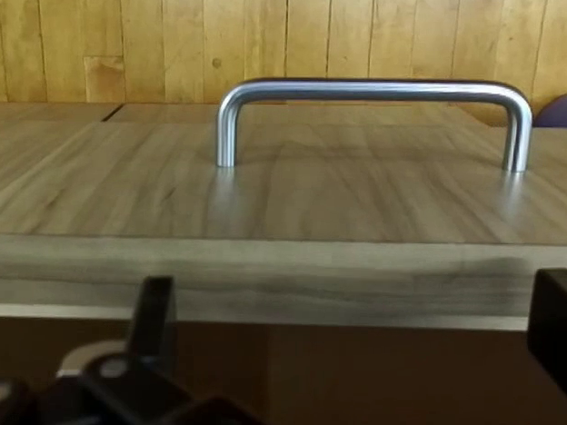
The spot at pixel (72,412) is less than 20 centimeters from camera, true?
Yes
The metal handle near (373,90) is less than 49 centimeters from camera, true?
Yes
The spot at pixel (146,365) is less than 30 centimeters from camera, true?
Yes
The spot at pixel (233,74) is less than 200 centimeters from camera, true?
Yes
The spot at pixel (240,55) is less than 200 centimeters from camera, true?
Yes
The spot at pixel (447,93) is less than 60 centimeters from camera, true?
Yes
